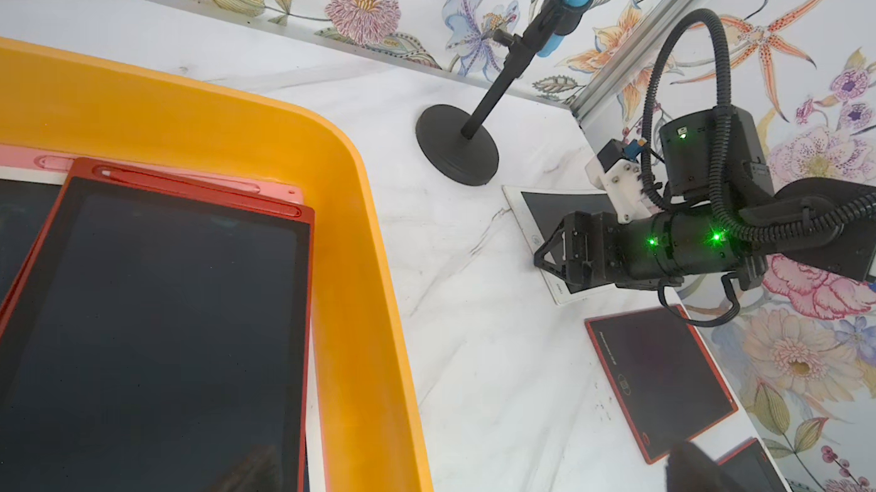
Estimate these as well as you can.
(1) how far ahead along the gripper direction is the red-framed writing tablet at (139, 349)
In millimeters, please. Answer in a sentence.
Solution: Depth-wise, along the approach, the red-framed writing tablet at (139, 349) lies in front of the fingers by 110 mm.
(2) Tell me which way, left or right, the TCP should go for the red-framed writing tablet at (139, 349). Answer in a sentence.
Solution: Horizontally, the red-framed writing tablet at (139, 349) is offset from the gripper to the left.
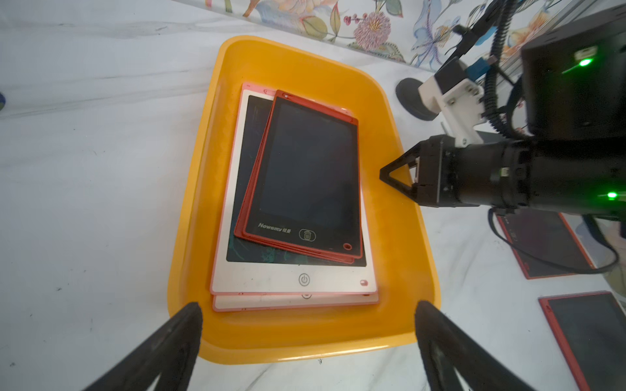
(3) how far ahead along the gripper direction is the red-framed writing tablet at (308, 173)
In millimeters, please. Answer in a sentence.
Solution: Depth-wise, along the approach, the red-framed writing tablet at (308, 173) lies in front of the fingers by 202 mm.
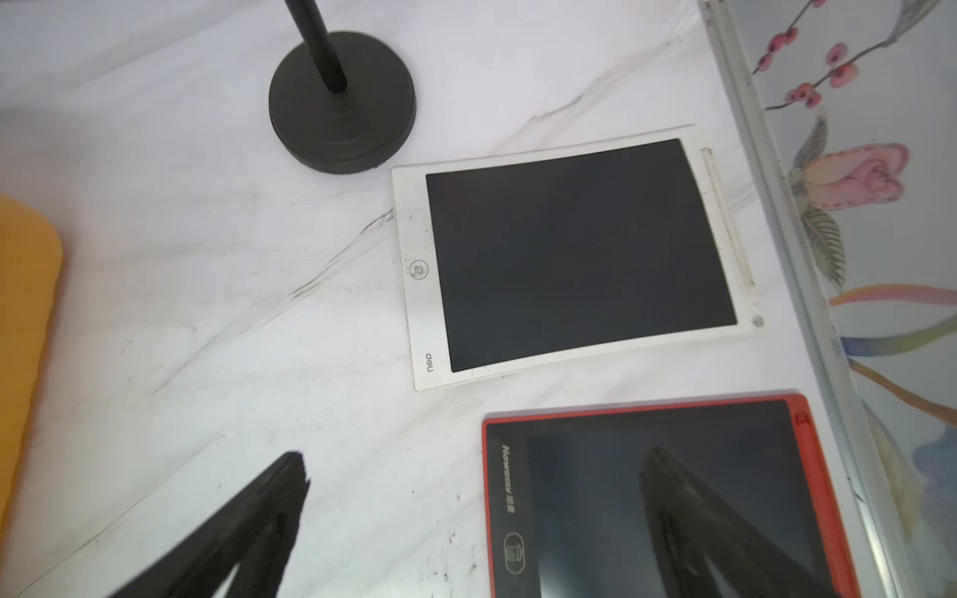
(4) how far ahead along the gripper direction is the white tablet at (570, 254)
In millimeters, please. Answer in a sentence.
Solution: Depth-wise, along the approach, the white tablet at (570, 254) lies in front of the fingers by 174 mm.
